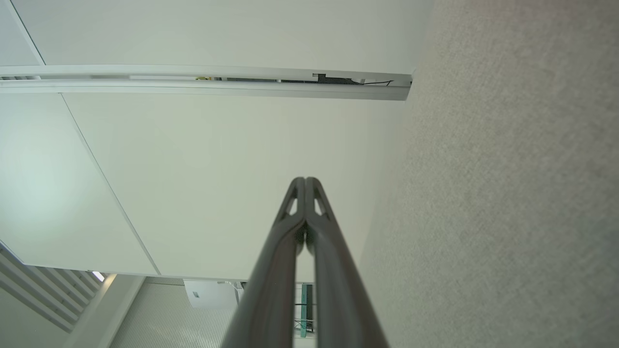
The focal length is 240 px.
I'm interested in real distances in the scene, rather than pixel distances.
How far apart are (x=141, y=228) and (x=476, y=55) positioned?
1286 mm

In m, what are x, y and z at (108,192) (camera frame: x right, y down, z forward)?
(-0.793, 0.088, 0.922)

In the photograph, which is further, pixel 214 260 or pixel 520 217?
pixel 214 260

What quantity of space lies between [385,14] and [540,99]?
1.686ft

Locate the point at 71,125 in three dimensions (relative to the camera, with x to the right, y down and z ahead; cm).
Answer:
(-77.6, -14.6, 74.7)

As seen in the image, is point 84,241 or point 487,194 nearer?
point 487,194

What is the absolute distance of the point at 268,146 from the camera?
2.504 feet

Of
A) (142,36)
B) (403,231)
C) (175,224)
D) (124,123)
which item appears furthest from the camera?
(175,224)

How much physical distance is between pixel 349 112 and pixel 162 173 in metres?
0.694

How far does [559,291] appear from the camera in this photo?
0.118 metres

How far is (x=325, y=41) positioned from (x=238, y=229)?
0.801 m

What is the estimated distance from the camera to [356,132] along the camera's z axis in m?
0.717

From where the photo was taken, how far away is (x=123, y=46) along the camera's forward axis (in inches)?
23.73

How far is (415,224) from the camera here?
286 mm

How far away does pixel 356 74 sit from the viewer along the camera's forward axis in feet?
2.046

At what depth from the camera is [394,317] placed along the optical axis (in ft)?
1.108

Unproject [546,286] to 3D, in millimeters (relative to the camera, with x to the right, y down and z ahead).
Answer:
(133, 65, 126)

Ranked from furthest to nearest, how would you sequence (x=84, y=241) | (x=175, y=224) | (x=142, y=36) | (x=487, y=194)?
1. (x=84, y=241)
2. (x=175, y=224)
3. (x=142, y=36)
4. (x=487, y=194)

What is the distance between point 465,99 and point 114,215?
4.220 ft

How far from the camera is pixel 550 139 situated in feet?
0.415

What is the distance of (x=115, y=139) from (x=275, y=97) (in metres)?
0.568

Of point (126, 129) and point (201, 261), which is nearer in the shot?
point (126, 129)

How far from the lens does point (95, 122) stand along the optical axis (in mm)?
739
